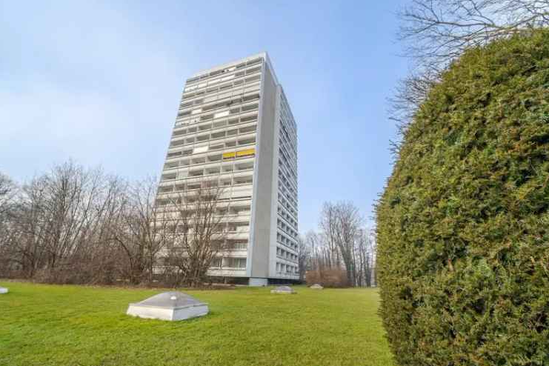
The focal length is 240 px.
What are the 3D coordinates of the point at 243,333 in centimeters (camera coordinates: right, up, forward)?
(-67, -320, 518)

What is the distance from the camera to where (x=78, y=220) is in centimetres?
2354

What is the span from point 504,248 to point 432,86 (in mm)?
1836

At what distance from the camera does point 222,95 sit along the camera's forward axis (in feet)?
128

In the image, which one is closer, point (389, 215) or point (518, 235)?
point (518, 235)

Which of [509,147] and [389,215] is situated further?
[389,215]

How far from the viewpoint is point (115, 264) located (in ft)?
61.3

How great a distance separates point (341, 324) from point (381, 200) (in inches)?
202

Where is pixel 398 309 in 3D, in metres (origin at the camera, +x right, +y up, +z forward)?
(1.05, -1.06, 2.03)

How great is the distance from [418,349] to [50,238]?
29.3m

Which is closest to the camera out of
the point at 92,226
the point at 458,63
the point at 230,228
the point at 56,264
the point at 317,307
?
the point at 458,63

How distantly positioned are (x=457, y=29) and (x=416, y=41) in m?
0.72

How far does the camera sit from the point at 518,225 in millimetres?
1349

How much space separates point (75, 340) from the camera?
4.19m

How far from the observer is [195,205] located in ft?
67.3

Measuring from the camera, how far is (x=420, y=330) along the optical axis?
1830mm

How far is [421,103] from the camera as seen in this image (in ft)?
7.98

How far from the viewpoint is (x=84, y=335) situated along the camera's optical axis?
4.48 m

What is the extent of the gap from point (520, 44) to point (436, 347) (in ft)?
7.13

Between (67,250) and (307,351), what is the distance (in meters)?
25.8

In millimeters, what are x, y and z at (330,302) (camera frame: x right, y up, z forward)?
(2669, -5748, 11649)

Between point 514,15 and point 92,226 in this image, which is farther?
point 92,226

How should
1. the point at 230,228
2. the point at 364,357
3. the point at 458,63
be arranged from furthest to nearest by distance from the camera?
the point at 230,228 > the point at 364,357 > the point at 458,63
